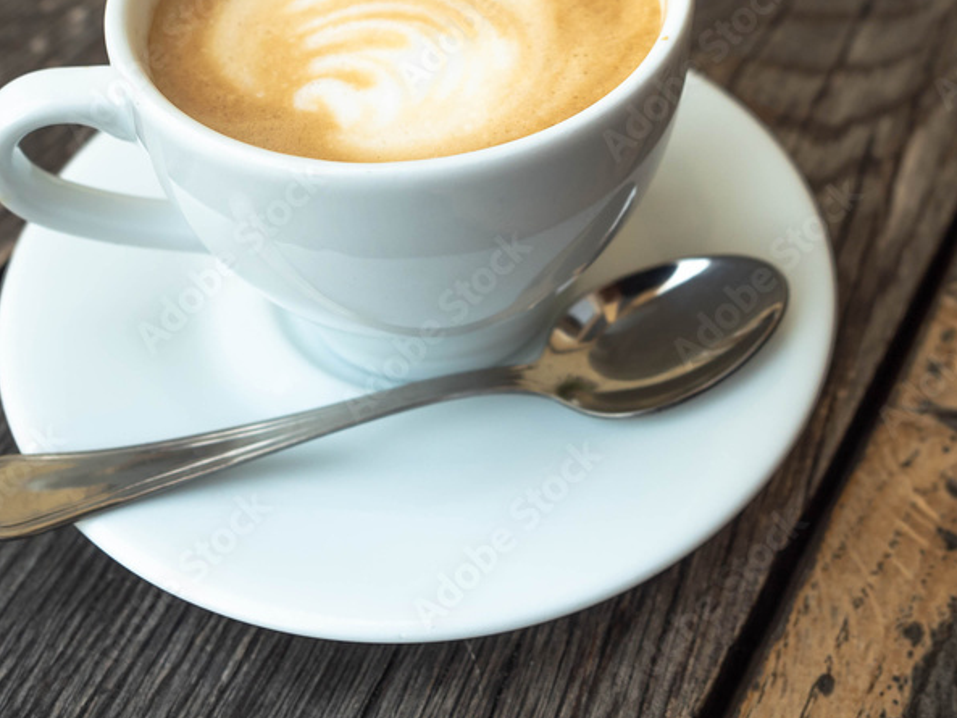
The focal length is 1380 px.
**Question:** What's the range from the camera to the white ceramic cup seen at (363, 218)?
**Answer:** 8.2in

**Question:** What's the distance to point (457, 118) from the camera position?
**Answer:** 9.3in

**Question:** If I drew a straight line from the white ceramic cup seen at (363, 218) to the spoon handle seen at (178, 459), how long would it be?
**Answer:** 2.1in

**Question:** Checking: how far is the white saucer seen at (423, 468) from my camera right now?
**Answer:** 9.2in

